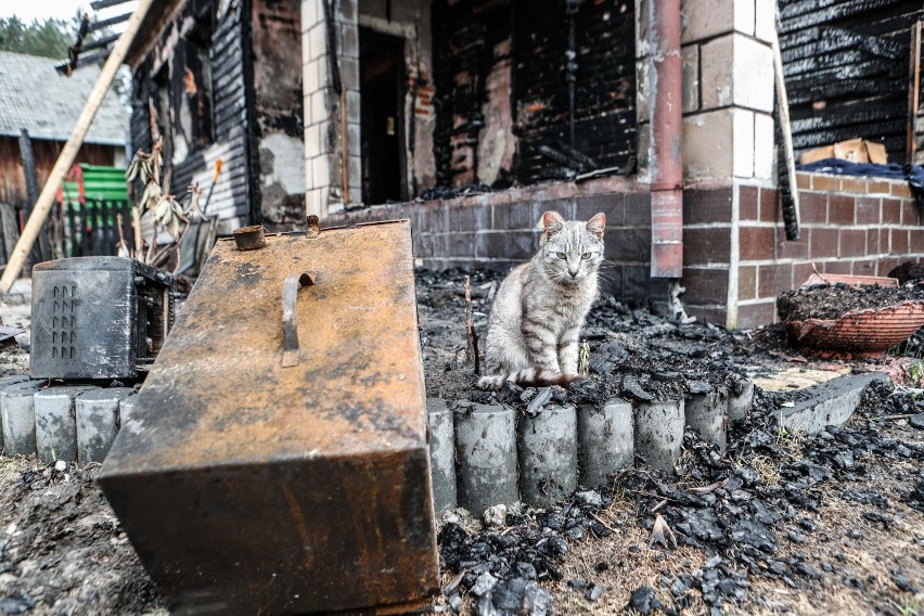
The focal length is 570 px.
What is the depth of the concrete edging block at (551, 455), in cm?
210.5
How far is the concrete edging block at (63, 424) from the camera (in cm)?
236.7
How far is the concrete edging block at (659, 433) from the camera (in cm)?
220.5
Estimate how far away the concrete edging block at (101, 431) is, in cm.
230.7
